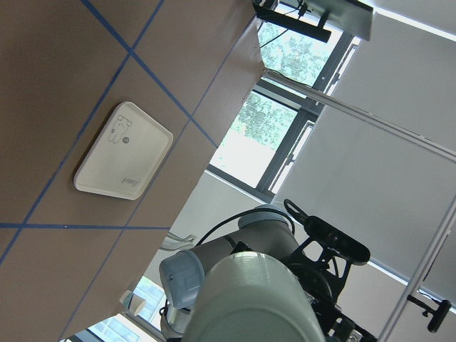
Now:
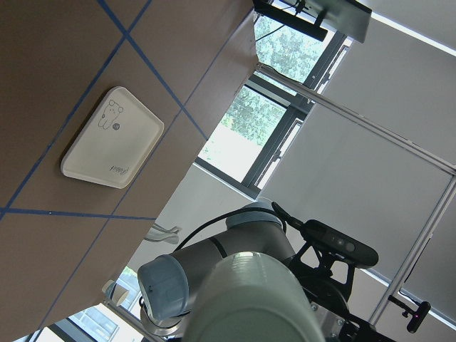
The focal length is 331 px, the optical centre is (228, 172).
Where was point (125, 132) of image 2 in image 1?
[135, 144]
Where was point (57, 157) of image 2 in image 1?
[70, 172]
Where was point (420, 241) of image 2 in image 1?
[438, 240]
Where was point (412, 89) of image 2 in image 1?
[424, 85]
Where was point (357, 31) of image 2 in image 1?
[361, 30]
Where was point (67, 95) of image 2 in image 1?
[76, 113]
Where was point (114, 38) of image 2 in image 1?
[119, 56]
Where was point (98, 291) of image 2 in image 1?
[116, 301]
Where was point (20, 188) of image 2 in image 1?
[36, 204]
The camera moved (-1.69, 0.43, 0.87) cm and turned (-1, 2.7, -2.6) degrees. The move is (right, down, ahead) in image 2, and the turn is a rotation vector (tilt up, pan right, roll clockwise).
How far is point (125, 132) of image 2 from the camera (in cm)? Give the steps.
In image 1: (135, 144)
Lens distortion: small
Without the rotation = (135, 144) rotated by (1, -2.7, 2.6) degrees = (119, 133)
Disparity in x = 119 - 125 = -6 px, too small to triangulate
Depth by eye ≈ 80.9 cm
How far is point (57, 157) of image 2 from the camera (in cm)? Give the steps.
In image 1: (70, 172)
Lens distortion: small
Without the rotation = (70, 172) rotated by (1, -2.7, 2.6) degrees = (51, 158)
Disparity in x = 51 - 57 = -6 px, too small to triangulate
Depth by eye ≈ 65.1 cm
